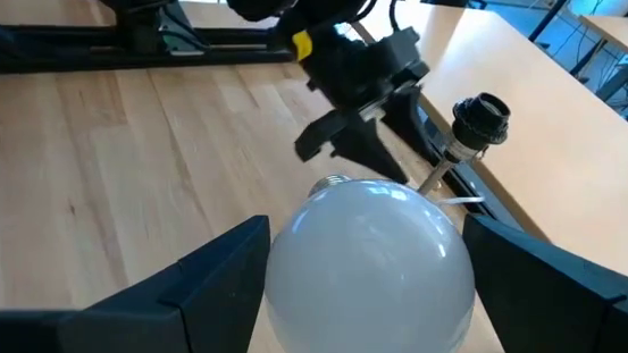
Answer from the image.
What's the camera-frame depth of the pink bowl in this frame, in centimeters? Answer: There isn't a pink bowl in this view.
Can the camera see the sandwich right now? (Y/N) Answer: N
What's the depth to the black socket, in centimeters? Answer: Around 29.8 cm
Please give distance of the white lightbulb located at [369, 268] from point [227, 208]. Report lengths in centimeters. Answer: Around 35.8 cm
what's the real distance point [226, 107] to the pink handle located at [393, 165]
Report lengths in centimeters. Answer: The camera can't see the pink handle from here.
